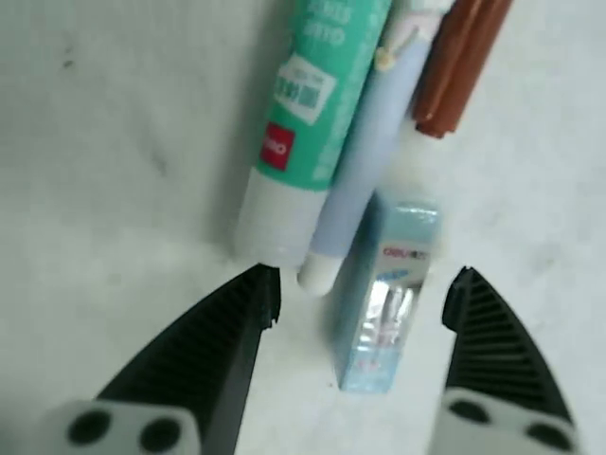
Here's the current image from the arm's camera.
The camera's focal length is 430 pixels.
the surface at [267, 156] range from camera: 5.2 inches
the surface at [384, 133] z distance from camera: 5.3 inches
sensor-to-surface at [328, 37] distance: 4.6 inches
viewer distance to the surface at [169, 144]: 5.6 inches
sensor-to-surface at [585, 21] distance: 5.6 inches
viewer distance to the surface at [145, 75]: 5.2 inches
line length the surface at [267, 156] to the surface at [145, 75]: 1.8 inches
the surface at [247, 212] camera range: 5.4 inches
